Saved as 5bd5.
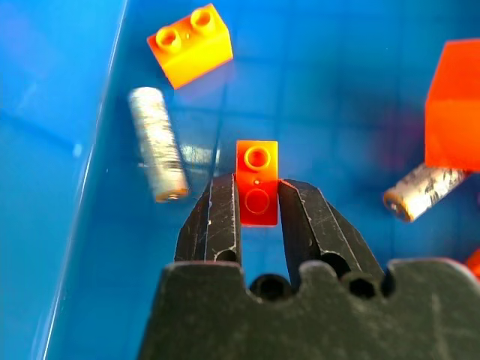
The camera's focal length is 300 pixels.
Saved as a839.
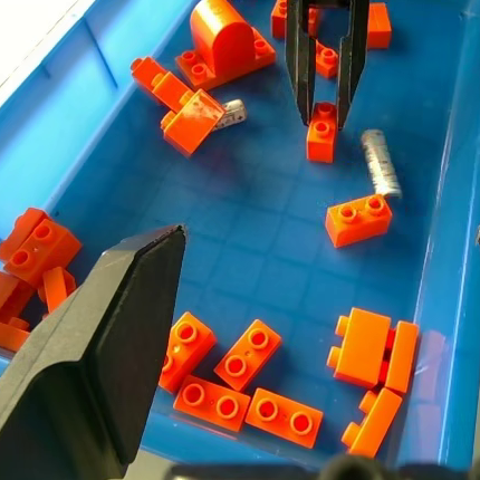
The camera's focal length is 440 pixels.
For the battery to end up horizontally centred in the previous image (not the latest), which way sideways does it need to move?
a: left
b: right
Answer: b
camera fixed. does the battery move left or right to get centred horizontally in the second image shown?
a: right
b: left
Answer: b
